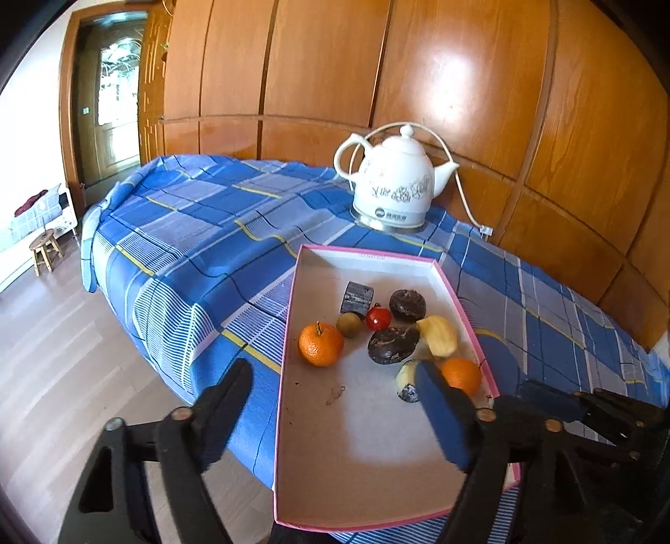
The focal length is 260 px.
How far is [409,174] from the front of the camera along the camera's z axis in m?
0.392

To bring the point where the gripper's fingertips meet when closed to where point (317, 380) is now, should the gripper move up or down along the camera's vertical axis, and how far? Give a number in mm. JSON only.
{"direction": "down", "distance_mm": 42}

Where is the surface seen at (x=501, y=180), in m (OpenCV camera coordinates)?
(0.387, -0.255, 0.458)

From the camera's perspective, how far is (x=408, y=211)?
1.408ft

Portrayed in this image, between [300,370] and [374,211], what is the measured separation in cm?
32.8

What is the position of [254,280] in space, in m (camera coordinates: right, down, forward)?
(-0.093, -0.013, 0.296)

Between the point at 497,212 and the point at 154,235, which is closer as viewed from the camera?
the point at 154,235

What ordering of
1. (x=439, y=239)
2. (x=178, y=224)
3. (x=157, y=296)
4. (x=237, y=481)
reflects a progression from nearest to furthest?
(x=157, y=296)
(x=178, y=224)
(x=439, y=239)
(x=237, y=481)

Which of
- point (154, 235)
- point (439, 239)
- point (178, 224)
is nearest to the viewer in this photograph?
point (154, 235)

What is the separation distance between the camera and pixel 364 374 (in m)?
0.225

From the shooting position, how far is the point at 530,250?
0.492 m

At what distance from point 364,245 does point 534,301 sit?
338 mm

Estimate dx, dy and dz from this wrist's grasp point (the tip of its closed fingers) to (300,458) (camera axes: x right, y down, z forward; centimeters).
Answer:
(-2.3, 8.8, 2.9)

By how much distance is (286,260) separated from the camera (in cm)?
34.3

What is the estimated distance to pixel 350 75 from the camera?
0.482 m

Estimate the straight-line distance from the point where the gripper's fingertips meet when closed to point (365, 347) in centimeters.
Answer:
12.3

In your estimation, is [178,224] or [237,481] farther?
[237,481]

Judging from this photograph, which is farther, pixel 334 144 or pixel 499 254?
pixel 334 144

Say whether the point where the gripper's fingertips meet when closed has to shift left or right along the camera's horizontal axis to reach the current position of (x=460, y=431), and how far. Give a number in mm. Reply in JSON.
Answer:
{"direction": "right", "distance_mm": 41}

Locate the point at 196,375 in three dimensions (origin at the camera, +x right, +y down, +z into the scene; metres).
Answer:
(-0.127, 0.078, 0.208)

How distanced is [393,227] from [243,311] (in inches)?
12.31

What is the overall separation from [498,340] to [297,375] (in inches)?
8.86

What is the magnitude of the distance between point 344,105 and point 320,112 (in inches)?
2.94

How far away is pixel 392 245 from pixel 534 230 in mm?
397

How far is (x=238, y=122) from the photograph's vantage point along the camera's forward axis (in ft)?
2.353

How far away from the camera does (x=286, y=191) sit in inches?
21.65

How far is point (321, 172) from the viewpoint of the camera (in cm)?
67.4
